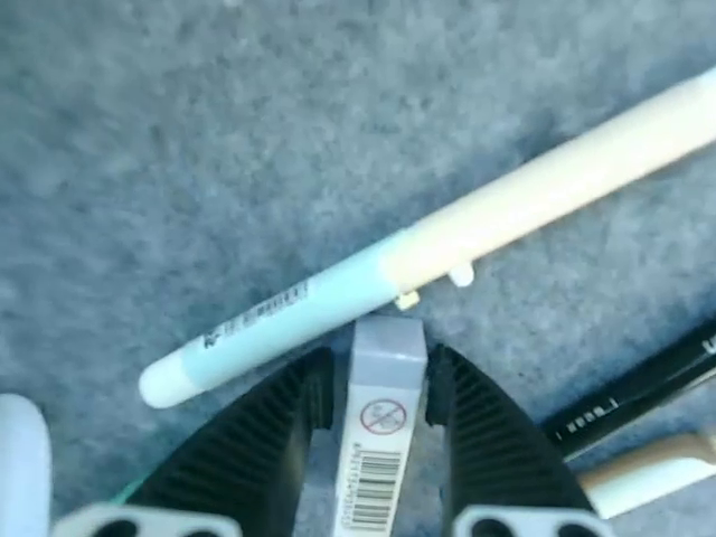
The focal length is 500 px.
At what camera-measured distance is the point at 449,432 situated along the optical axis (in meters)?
0.097

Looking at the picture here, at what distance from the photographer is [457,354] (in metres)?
0.118

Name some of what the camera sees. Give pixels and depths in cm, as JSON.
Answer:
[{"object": "grey bar", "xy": [378, 449], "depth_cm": 11.4}, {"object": "pastel pen", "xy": [446, 252], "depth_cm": 9.9}]

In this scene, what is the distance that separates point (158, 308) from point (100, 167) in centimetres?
3.3

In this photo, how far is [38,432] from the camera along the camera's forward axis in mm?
119

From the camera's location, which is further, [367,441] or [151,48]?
[367,441]

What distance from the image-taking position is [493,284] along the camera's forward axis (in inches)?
4.46

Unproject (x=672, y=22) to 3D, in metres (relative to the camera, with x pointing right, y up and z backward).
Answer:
(0.054, 0.044, -0.091)

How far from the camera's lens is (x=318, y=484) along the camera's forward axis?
14.0cm

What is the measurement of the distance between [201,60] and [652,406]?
12.1 cm

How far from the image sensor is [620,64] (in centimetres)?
9.4

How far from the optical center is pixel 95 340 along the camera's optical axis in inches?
4.68

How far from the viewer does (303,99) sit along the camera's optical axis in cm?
9.6

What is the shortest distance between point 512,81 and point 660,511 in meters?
0.132

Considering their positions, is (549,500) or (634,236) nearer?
(549,500)

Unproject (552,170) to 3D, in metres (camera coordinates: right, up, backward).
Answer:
(0.033, 0.018, -0.093)
